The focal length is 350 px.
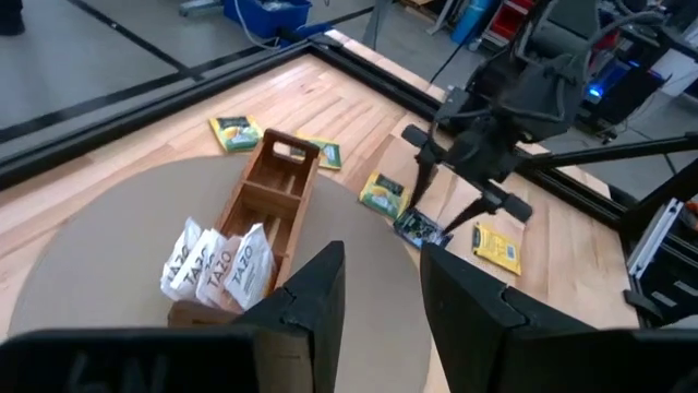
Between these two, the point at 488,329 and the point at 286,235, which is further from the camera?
the point at 286,235

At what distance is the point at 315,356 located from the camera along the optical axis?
0.214 feet

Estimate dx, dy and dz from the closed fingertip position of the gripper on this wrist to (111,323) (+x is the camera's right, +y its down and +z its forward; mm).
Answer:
(-208, 83, 179)

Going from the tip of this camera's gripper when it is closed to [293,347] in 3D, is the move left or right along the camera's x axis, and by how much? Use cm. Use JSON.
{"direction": "left", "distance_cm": 1.9}

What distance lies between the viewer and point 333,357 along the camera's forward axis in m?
0.085

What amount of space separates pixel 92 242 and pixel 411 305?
33.0 centimetres

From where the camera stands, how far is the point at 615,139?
11.362 ft

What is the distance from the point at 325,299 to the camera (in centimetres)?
7.2

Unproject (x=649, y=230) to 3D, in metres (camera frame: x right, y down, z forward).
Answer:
(0.522, 0.054, 0.612)

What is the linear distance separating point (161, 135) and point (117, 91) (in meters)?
1.593

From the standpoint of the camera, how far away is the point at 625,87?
3319 millimetres

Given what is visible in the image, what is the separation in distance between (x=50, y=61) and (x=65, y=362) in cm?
226.5

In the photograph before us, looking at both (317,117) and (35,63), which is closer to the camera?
(317,117)

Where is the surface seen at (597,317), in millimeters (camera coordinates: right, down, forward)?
(347, 166, 495)

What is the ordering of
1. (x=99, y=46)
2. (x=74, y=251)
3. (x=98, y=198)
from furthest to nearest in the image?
(x=99, y=46)
(x=98, y=198)
(x=74, y=251)

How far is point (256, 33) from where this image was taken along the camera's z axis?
249.1 centimetres

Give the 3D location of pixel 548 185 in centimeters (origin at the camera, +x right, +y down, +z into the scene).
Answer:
(38.5, -2.9, 69.0)

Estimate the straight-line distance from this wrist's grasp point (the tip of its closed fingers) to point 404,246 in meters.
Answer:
0.359

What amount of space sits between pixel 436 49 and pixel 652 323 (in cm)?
357.2

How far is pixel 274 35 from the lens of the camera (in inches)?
97.09

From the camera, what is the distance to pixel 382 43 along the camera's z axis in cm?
324.8

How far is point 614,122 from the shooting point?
352.1 centimetres

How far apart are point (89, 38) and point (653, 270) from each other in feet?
8.346

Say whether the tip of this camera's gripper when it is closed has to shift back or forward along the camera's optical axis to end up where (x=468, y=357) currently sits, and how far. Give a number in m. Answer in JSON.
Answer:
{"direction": "back", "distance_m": 0.038}

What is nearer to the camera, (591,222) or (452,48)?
(591,222)

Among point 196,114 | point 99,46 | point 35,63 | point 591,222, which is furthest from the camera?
point 99,46

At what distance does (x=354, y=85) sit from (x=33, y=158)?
1.732 feet
